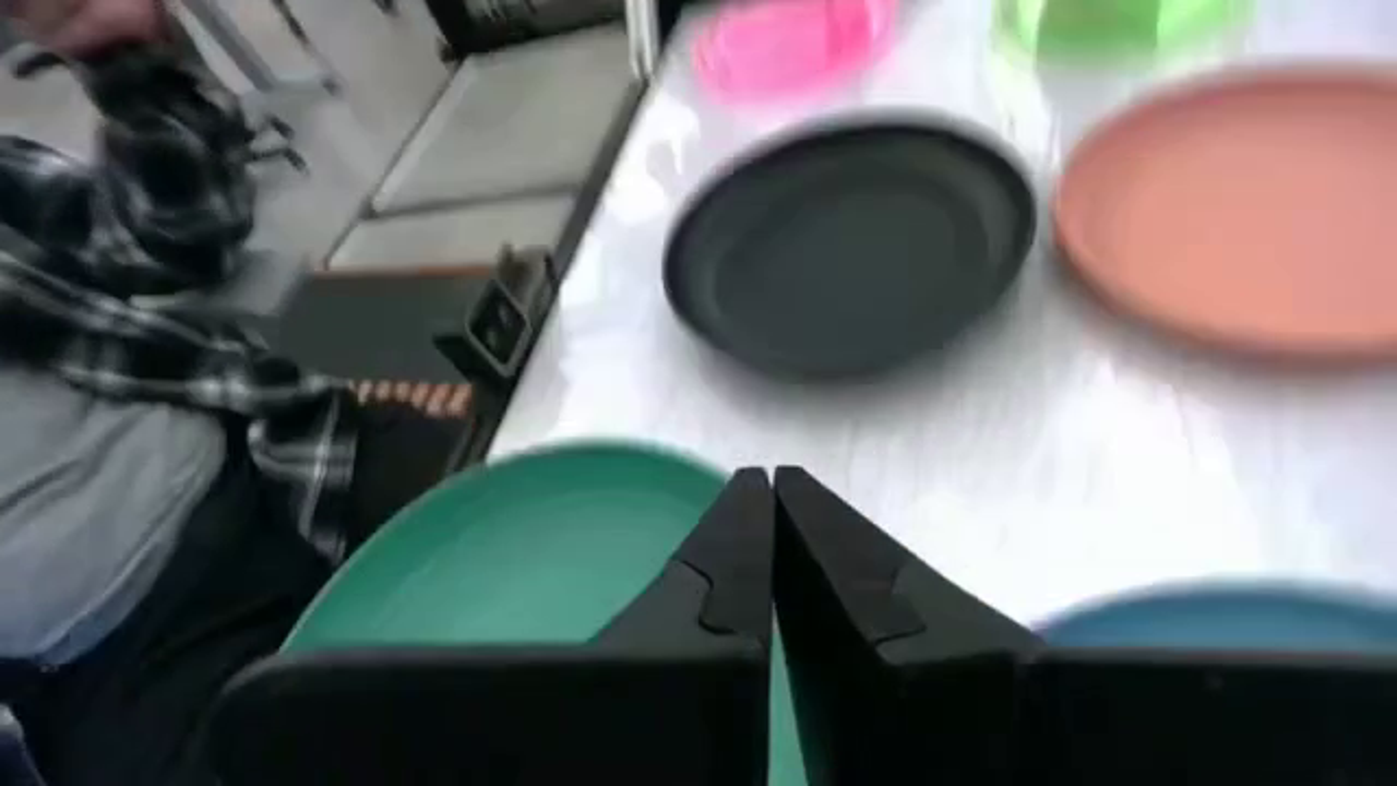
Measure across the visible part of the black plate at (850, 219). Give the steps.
Real span ≈ 19.5 cm
Edge pixels: (692, 327), (1014, 166)
Apparent span = √((1014 - 692)² + (327 - 166)²) = 360 px
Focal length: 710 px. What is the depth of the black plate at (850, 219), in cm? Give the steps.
Distance from the camera = focal length · real span / apparent span = 710 · 19.5 / 360 = 38.5 cm
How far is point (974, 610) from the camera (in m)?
0.065
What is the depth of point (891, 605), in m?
0.065
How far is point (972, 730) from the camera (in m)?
0.044
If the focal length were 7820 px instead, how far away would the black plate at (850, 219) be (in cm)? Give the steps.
Distance from the camera = focal length · real span / apparent span = 7820 · 19.5 / 360 = 423.6 cm
